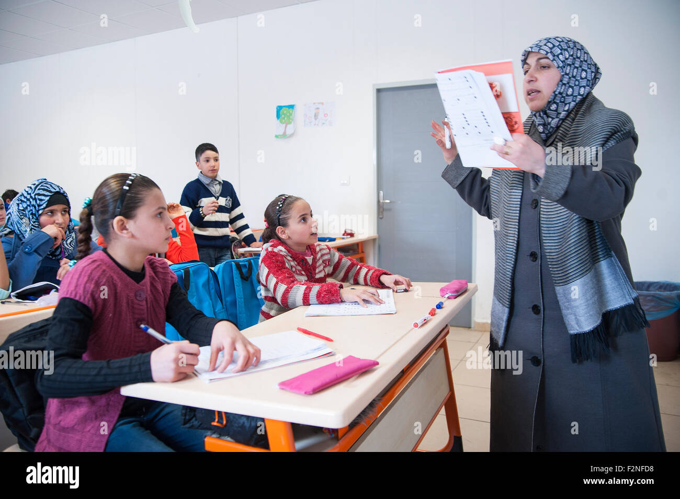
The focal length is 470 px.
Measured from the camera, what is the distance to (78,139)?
20.2 ft

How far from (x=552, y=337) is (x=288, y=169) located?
3.77 m

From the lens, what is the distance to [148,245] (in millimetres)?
1226

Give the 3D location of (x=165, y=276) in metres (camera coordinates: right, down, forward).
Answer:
(-0.49, 0.08, 1.34)

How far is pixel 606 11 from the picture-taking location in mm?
3523

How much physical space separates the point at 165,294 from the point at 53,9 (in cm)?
478

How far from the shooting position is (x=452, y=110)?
1242 mm

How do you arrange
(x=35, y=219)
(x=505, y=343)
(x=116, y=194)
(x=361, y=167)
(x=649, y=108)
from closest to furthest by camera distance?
(x=116, y=194), (x=505, y=343), (x=35, y=219), (x=649, y=108), (x=361, y=167)

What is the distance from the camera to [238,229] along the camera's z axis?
12.9 ft

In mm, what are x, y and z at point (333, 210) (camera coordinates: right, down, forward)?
(-63, -378, 4574)

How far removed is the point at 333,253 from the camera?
2.13 metres

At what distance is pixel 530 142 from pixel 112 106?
5.86 m

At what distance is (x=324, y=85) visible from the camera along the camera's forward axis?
4.52 m

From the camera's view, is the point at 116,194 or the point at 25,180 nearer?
the point at 116,194

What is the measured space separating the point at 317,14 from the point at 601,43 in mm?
2461

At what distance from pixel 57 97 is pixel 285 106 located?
141 inches

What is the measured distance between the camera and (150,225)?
123cm

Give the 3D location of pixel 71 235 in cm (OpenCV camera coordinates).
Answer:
(-147, -8, 259)

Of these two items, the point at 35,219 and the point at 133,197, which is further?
the point at 35,219

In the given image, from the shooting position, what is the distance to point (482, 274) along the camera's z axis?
403cm

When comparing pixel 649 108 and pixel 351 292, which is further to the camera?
pixel 649 108

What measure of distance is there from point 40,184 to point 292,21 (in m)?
3.09

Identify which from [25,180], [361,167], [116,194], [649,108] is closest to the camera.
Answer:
[116,194]
